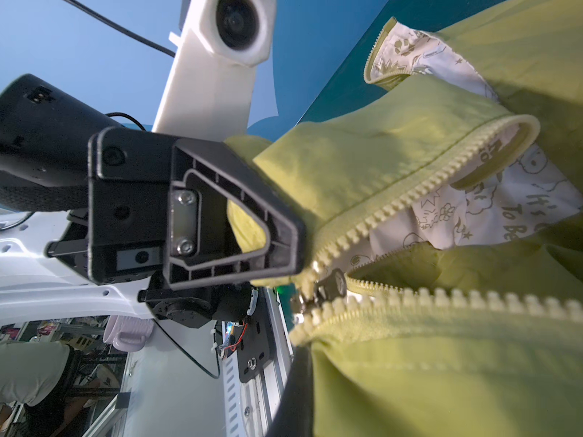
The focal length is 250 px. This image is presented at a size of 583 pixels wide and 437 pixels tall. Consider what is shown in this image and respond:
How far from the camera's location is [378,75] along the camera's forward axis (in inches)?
12.39

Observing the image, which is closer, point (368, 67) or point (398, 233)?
point (398, 233)

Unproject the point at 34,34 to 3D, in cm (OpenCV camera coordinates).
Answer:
(-39.4, -26.6, 39.4)

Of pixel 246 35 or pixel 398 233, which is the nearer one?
pixel 246 35

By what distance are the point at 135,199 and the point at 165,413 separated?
531 millimetres

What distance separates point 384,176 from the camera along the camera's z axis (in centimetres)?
7.9

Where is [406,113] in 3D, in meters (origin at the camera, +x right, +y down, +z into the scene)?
(0.053, -0.045, 0.106)

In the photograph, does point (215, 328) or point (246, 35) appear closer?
point (246, 35)

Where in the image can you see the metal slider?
(331, 283)

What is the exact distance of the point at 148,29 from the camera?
1.384ft

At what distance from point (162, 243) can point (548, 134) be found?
258 mm

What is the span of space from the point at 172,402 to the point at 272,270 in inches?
21.59

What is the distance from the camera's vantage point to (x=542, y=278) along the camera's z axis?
5.36 inches

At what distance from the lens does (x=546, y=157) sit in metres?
0.163

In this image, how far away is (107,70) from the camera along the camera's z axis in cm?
44.2

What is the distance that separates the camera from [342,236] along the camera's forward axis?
6.8 centimetres

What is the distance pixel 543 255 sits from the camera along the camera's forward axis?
5.42 inches

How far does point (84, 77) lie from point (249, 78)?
19.09 inches
